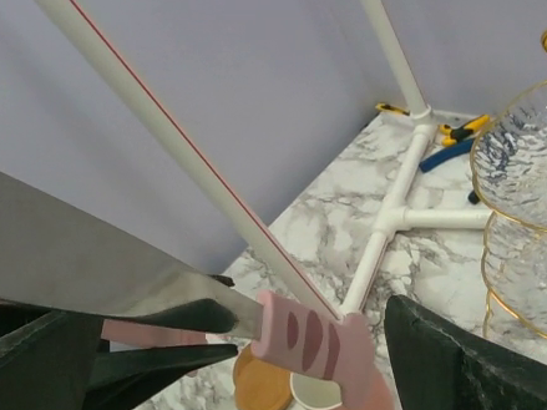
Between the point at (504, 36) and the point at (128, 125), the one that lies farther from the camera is the point at (128, 125).
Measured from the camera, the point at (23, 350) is 3.9 in away.
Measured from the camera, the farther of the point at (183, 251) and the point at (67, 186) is the point at (183, 251).
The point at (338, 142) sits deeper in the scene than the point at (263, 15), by 5.8 in.
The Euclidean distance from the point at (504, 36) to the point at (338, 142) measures 14.5 in.
